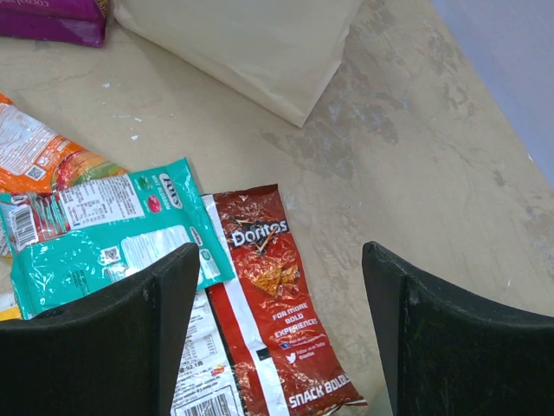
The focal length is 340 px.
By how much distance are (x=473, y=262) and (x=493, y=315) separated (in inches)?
15.33

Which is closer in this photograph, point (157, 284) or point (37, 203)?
point (157, 284)

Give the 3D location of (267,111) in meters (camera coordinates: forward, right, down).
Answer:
(0.408, -0.019, -0.121)

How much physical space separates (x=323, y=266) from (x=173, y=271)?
0.271 metres

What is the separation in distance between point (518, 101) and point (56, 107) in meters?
0.585

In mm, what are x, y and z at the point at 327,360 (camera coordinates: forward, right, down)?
(296, 39, 130)

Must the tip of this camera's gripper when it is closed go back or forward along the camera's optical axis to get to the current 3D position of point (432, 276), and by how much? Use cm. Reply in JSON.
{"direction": "back", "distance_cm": 4.7}

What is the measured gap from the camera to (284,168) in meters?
0.392

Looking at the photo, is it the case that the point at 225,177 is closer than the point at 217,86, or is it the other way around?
the point at 225,177

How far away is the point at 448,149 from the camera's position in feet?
1.461

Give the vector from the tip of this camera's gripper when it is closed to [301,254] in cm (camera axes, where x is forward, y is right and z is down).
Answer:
(22.0, 2.1, 2.9)

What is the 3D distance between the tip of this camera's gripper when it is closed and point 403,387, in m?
0.072

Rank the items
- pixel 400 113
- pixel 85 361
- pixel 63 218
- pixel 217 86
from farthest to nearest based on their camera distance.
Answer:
pixel 400 113
pixel 217 86
pixel 63 218
pixel 85 361

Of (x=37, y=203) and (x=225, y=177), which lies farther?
(x=225, y=177)

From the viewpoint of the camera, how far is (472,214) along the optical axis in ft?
1.395

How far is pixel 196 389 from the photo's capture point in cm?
26.1

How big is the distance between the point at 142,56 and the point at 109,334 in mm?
404

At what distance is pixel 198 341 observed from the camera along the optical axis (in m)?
0.287

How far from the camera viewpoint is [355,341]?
0.355m

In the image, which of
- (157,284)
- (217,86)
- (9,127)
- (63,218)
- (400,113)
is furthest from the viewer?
(400,113)

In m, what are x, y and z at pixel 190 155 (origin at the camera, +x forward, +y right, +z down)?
(0.374, -0.102, -0.063)

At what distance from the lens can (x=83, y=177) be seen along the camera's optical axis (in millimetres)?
317

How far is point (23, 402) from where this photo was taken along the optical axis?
0.054 metres

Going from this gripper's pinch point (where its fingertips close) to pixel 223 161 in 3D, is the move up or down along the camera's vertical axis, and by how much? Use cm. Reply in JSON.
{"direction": "up", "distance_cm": 7.2}

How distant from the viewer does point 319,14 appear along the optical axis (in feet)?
0.907

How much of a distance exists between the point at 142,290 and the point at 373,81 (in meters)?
0.438

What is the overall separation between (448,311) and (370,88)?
42.4 cm
